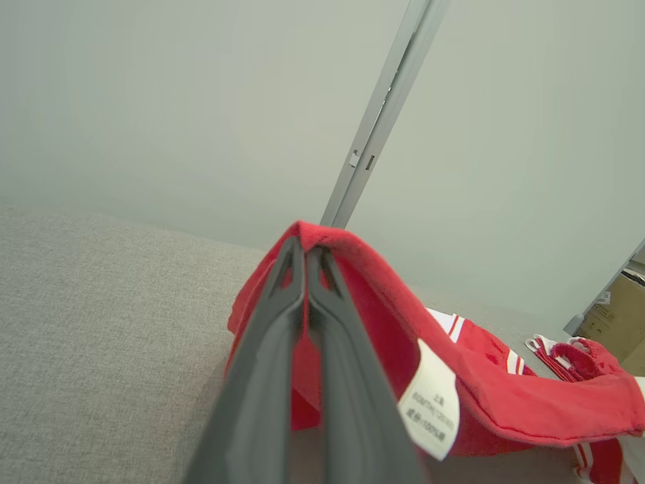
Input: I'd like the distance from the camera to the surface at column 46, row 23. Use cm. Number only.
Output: 41.5
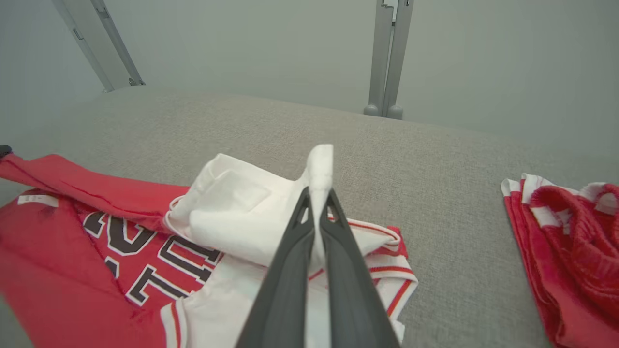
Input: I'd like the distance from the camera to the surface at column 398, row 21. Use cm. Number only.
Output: 46.1
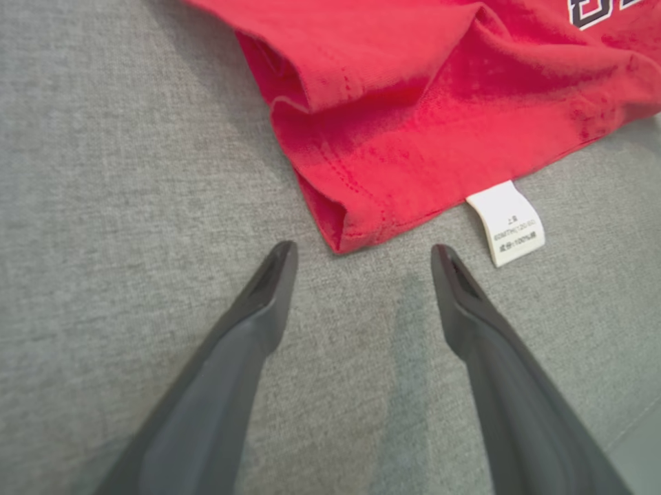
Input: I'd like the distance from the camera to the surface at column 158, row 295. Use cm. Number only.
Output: 9.6
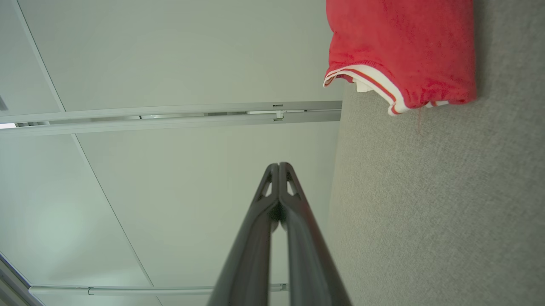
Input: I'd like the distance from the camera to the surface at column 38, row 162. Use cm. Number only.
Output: 58.0
